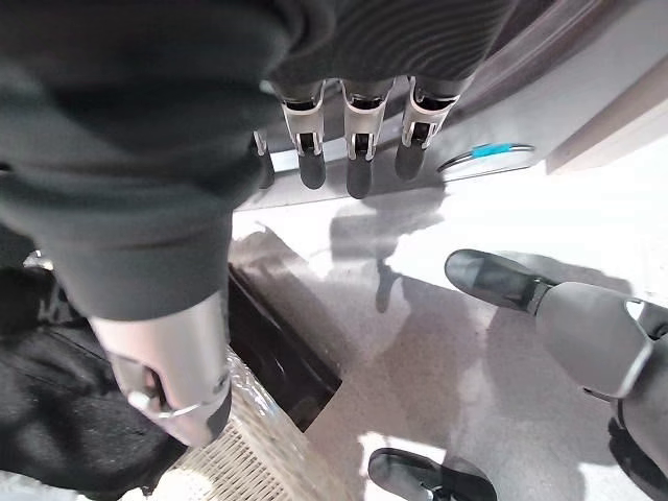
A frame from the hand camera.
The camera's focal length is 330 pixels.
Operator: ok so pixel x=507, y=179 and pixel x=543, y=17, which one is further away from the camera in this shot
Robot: pixel x=507, y=179
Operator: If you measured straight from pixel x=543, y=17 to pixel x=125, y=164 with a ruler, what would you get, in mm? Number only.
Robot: 223
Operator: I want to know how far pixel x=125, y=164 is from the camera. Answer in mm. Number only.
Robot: 48
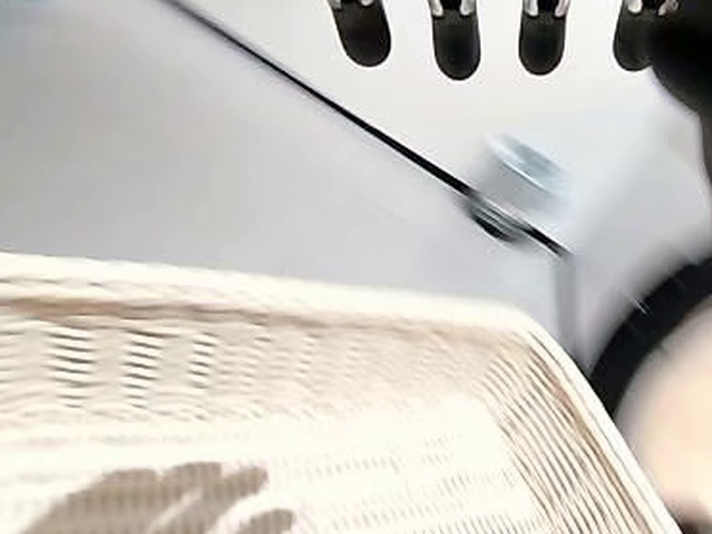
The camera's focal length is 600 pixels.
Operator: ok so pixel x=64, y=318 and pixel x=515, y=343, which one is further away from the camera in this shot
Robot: pixel x=515, y=343
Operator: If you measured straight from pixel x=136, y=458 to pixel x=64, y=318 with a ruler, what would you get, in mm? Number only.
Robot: 70
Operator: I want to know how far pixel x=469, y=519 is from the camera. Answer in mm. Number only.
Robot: 352
